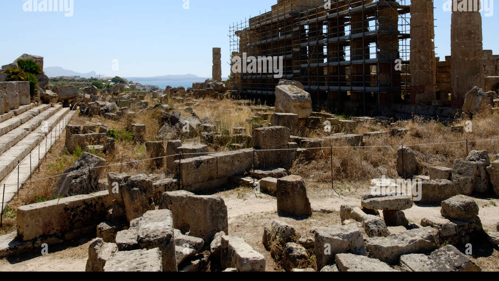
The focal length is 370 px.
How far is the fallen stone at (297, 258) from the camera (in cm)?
390.0
